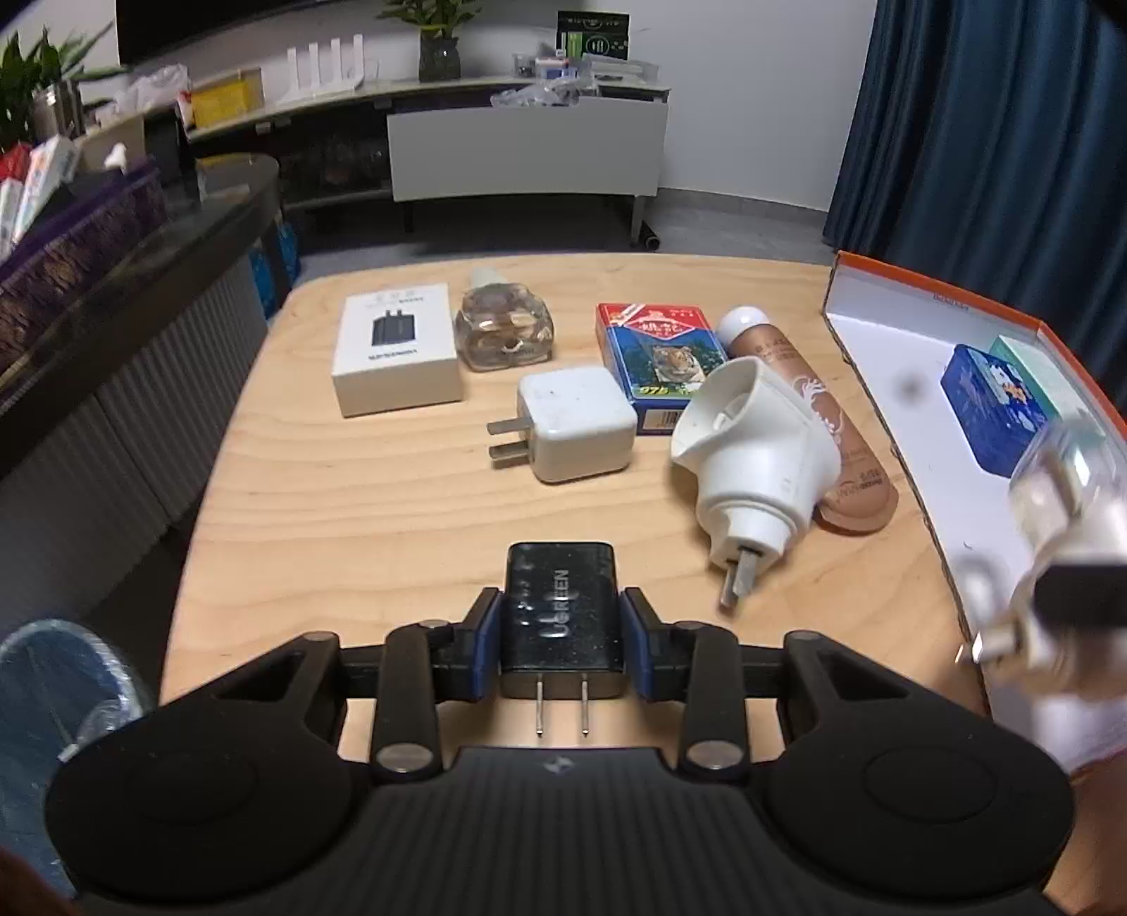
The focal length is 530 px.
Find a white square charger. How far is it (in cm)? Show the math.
Pixel: (574, 424)
Endpoints: (550, 371), (571, 482)
Size in pixels = sqrt((571 - 550)^2 + (482 - 371)^2) = 113 px
True size ≈ 4.6 cm
Distance = focal length * true size / size in pixels = 530 * 4.6 / 113 = 21.6 cm
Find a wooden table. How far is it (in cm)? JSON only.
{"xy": [366, 494], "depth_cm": 20.4}
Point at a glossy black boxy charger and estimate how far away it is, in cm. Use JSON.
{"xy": [561, 609], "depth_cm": 14.5}
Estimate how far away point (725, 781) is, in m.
0.057
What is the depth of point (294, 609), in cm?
16.6
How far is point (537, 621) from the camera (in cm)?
14.3
